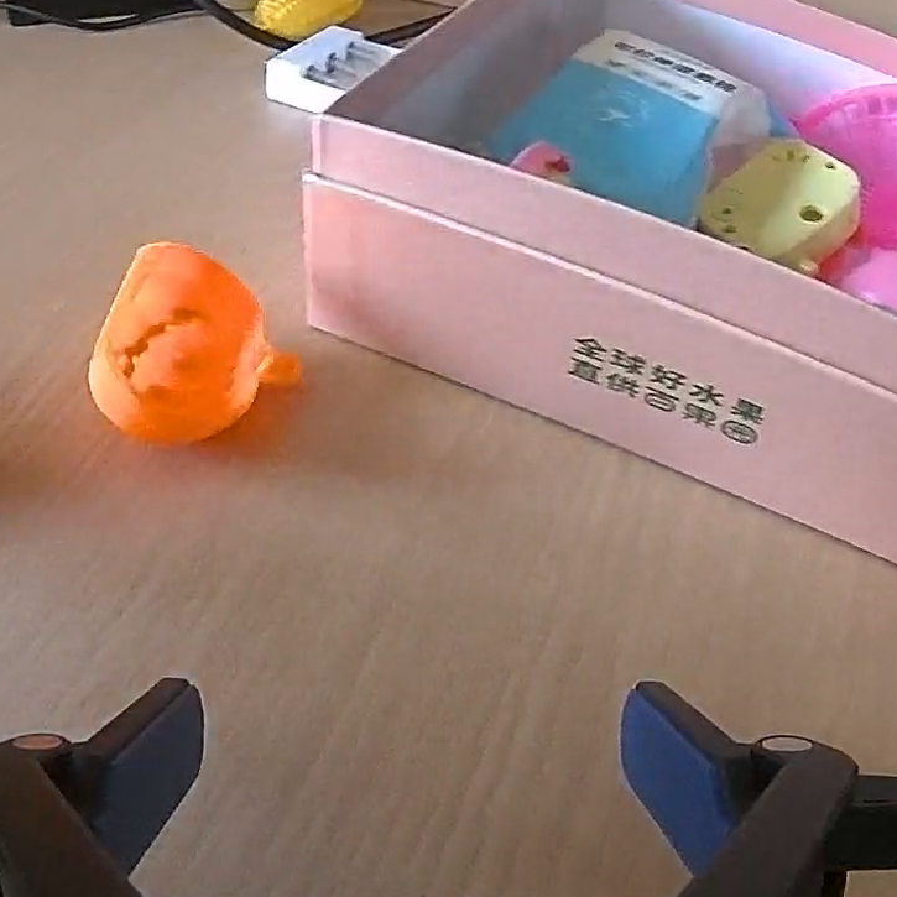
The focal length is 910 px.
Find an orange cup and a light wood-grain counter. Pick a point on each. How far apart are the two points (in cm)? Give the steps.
Orange cup: pixel (182, 345), depth ≈ 20.8 cm
Light wood-grain counter: pixel (397, 532), depth ≈ 21.5 cm
Difference in the image plane ≈ 6.7 cm
Depth difference = 21.5 - 20.8 = 0.7 cm
Straight-line distance = √(difference in the image plane² + depth difference²) = √(6.7² + 0.7²) = 6.7 cm
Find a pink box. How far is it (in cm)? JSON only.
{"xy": [682, 381], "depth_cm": 20.6}
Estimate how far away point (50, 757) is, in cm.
8.6
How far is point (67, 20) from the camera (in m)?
0.39
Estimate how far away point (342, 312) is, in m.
0.24
